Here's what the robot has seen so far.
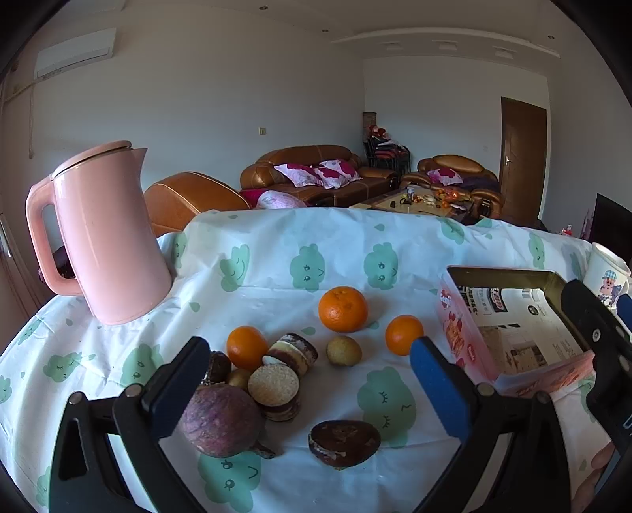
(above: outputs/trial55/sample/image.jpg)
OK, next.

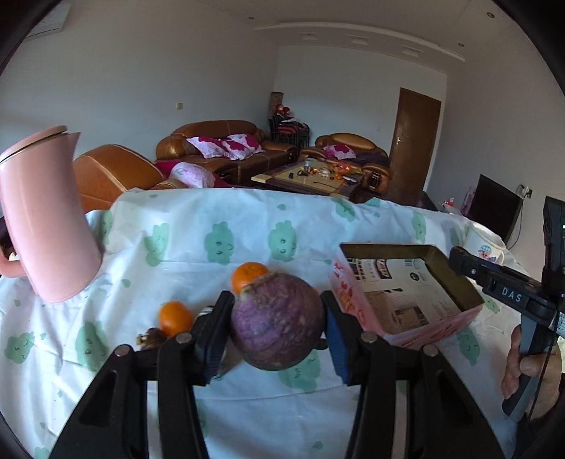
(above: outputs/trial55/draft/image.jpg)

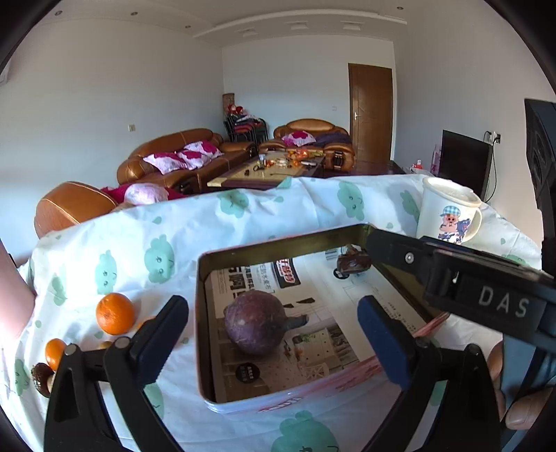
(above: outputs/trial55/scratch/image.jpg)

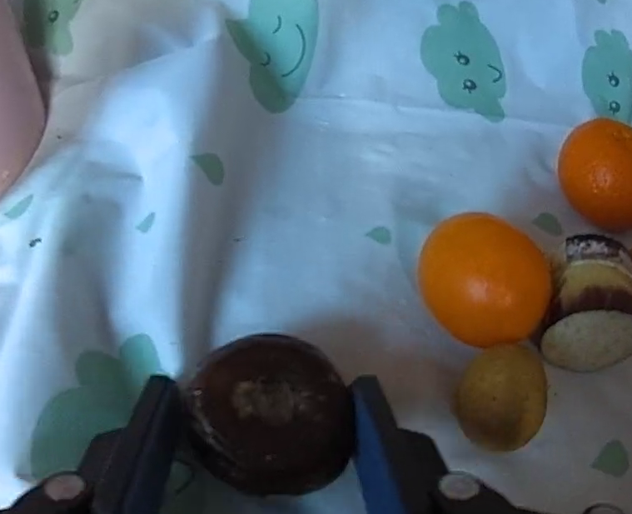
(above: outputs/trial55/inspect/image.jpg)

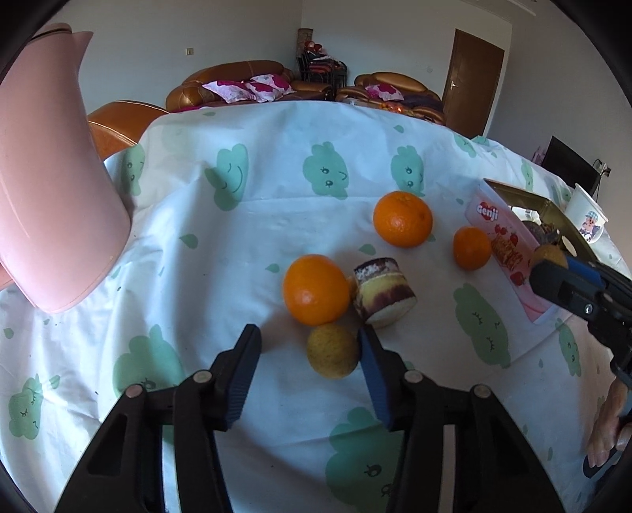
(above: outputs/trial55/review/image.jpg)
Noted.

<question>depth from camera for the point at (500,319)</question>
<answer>13.8 cm.</answer>
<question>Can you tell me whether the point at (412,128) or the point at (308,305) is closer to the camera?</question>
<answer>The point at (308,305).</answer>
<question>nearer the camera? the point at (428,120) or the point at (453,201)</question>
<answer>The point at (453,201).</answer>
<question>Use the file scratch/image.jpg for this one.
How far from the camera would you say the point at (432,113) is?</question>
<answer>198.2 cm.</answer>
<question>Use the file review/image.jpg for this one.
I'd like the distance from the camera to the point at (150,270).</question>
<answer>13.7 cm.</answer>
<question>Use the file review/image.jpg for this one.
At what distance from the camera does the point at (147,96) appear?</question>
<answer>142.2 cm.</answer>
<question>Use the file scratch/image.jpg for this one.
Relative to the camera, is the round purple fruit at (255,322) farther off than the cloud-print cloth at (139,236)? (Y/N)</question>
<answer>N.</answer>
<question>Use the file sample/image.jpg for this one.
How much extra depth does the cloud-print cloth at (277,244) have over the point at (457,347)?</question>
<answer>14.3 cm.</answer>
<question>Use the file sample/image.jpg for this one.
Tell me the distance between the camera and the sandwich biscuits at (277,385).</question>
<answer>14.6 cm.</answer>
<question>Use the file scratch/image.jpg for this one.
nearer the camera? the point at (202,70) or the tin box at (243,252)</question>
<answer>The tin box at (243,252).</answer>
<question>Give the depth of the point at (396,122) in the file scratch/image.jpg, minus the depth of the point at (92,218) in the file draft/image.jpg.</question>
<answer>299.8 cm.</answer>
